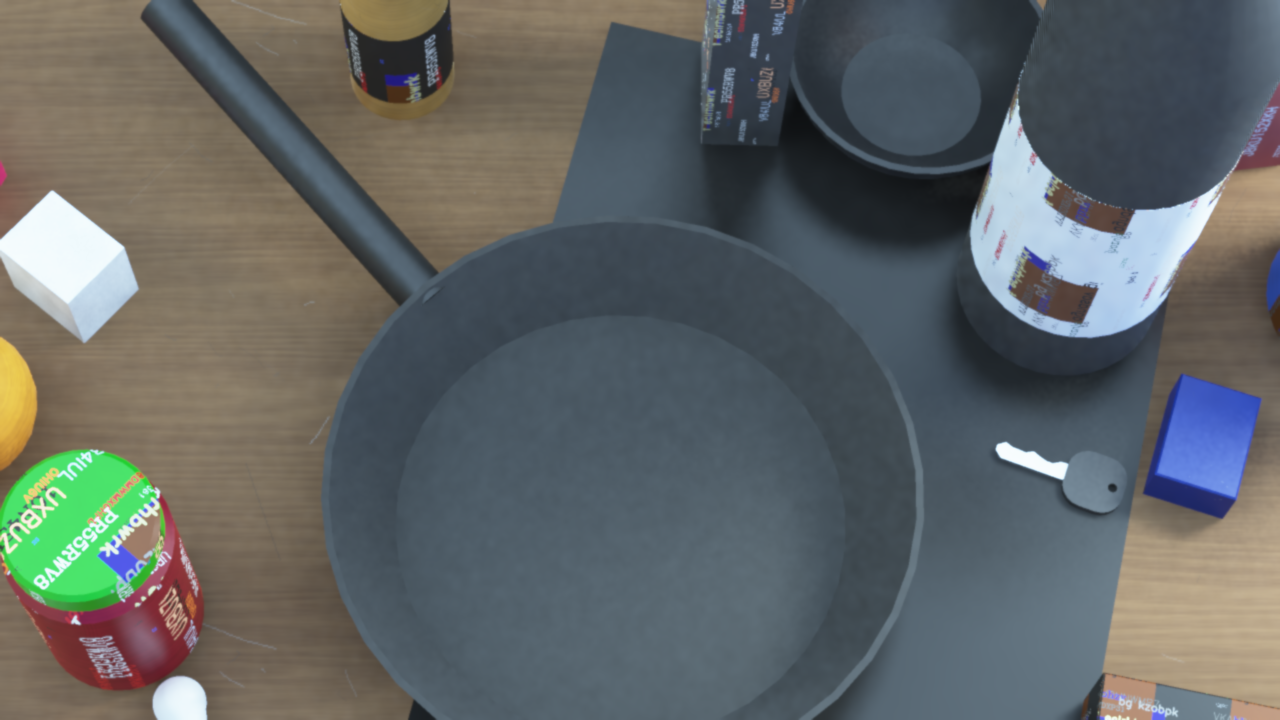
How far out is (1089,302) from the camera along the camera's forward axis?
1.002m

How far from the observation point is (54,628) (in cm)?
92.8

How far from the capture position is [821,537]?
40.65 inches

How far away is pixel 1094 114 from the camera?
2.896ft

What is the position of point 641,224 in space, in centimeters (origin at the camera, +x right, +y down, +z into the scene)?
(0.1, -5.6, 104.3)

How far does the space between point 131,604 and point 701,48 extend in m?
0.378

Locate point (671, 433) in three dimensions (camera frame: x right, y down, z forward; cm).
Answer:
(1.3, 3.1, 104.9)

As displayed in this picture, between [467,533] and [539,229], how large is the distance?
129 mm

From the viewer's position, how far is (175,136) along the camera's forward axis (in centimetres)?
110.3

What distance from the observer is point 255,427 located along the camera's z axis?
1049 millimetres

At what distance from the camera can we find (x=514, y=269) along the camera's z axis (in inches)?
41.14

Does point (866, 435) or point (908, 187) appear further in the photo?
point (908, 187)

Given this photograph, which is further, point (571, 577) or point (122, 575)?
point (571, 577)

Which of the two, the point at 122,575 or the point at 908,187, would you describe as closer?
the point at 122,575

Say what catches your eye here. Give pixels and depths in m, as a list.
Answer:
- jar (101, 569): 0.903 m
- key (1077, 477): 1.048 m

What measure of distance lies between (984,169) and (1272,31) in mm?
267

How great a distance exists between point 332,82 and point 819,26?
21.8 centimetres

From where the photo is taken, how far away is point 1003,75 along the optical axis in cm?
111.4
